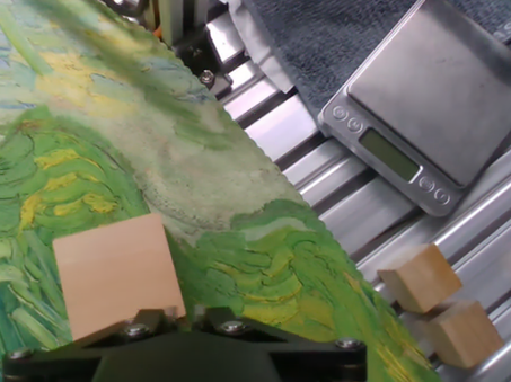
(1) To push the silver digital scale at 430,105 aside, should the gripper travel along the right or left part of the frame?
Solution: right
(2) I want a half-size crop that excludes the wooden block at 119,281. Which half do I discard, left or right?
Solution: left
